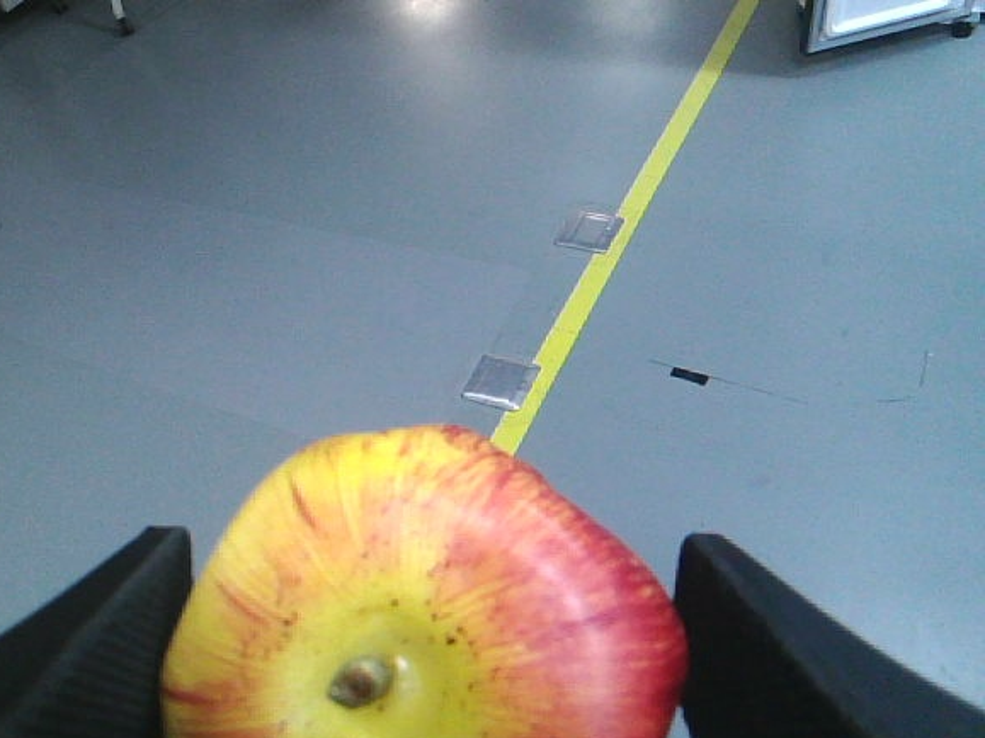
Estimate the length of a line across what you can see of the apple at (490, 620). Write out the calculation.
Actual size: about 6.7 cm
Edges: (181, 620), (677, 620)
Size in pixels = 677 - 181 = 496 px
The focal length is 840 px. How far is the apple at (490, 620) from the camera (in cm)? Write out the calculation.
Distance from the camera = focal length * actual size / size in pixels = 840 * 6.7 / 496 = 11.3 cm
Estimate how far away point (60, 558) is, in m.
1.51
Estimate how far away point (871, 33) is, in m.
1.97
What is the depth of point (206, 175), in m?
2.27
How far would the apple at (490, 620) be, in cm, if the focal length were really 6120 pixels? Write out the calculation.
Distance from the camera = focal length * actual size / size in pixels = 6120 * 6.7 / 496 = 82.7 cm
